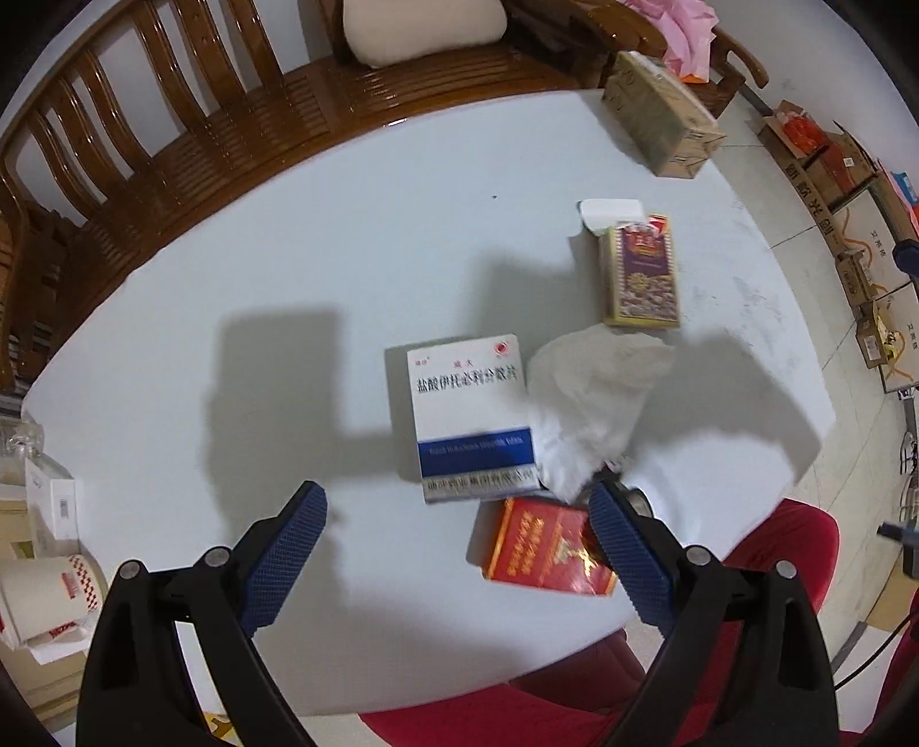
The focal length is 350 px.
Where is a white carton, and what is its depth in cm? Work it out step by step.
Location: (467, 387)
Edges: (460, 342), (482, 498)
Span in pixels = sqrt((482 - 460)**2 + (498 - 342)**2) = 158 px
True span ~ 8.1 cm
Depth = focal length * true span / span in pixels = 350 * 8.1 / 158 = 17.9 cm
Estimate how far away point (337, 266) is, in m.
0.242
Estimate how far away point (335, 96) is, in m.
0.564
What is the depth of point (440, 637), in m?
0.201
